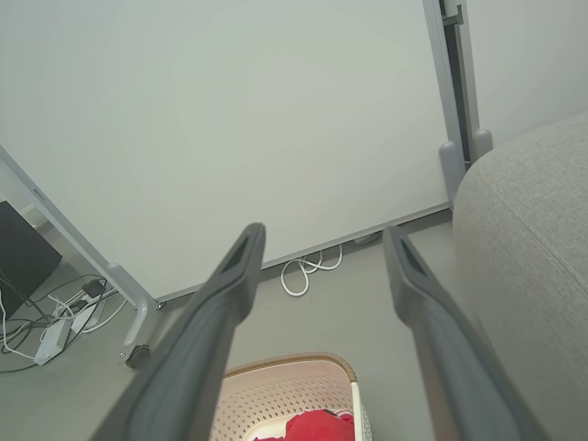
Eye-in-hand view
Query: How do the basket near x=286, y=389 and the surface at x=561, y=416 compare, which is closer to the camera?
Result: the surface at x=561, y=416
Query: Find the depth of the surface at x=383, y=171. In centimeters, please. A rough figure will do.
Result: approx. 71 cm
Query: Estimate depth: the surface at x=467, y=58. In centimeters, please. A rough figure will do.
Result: approx. 56 cm
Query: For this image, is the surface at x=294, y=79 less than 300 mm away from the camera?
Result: no
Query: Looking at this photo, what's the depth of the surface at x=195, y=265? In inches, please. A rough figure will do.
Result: approx. 35 in
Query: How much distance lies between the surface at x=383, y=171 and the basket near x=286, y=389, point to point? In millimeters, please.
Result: approx. 508 mm
